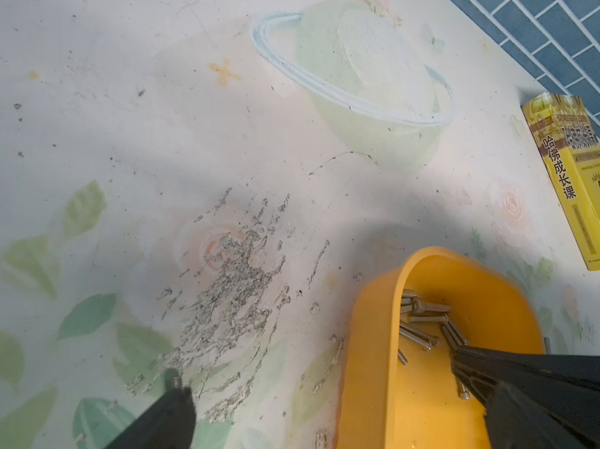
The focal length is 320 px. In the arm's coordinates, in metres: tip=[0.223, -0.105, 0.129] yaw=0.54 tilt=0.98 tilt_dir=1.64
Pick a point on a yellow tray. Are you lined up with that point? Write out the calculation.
Yellow tray: pixel (408, 428)
Going straight down, the gripper lands at: (222, 365)
Error right in the picture ≈ 0.142 m
Error up in the picture ≈ -0.045 m
Picture right, in the arm's axes = (cos(yaw), sin(yaw)) = (cos(0.54), sin(0.54)) = (0.858, 0.514)
Picture up, in the arm's axes = (-sin(yaw), cos(yaw)) = (-0.514, 0.858)
Move = error right × picture right + error up × picture up = 0.142 × (0.858, 0.514) + (-0.045) × (-0.514, 0.858) = (0.145, 0.034) m
Target = tip + move = (0.223, -0.105) + (0.145, 0.034) = (0.368, -0.071) m
Length of the move = √(0.145² + 0.034²) = 0.149 m
Lined up (within 0.02 m)? 0.149 ≥ 0.02, so no
